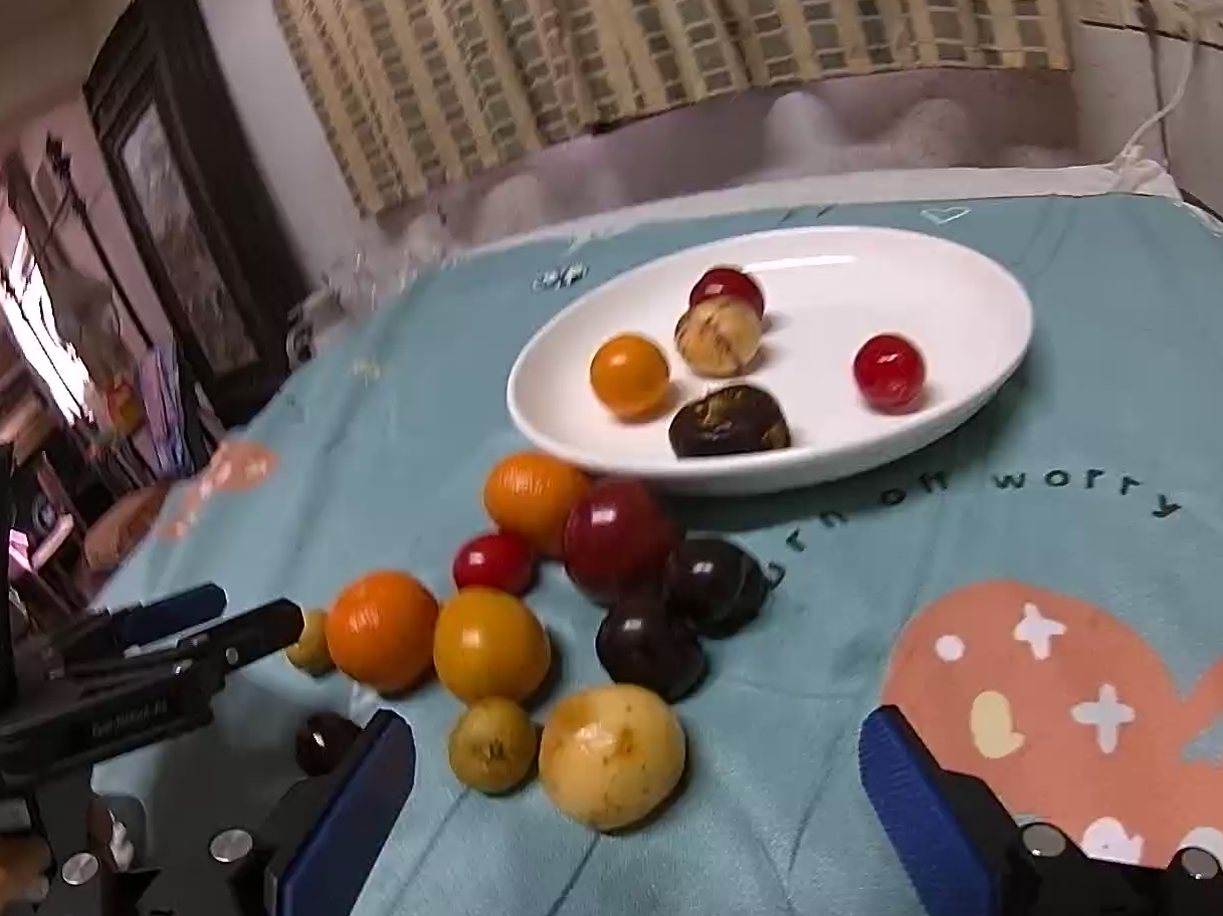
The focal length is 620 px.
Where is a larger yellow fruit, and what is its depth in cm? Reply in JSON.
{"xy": [612, 754], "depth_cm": 13.9}
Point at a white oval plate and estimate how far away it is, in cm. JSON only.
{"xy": [972, 295], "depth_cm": 26.0}
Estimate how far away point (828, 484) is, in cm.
22.0
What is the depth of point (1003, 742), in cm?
13.0
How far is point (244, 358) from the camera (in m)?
1.464
